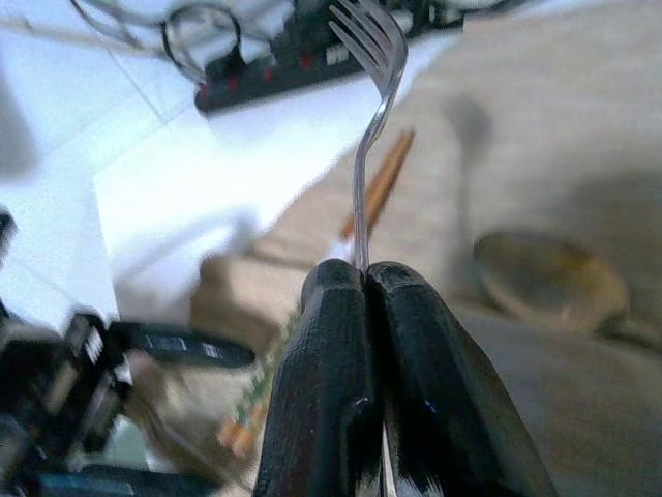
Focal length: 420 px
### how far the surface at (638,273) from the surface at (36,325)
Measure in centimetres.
25.5cm

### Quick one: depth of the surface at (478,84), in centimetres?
30.2cm

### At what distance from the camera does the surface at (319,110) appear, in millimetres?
394mm

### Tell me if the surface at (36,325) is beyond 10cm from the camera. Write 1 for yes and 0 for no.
1

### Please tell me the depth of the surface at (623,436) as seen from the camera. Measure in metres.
0.119m

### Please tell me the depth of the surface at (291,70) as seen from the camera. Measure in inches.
16.9in

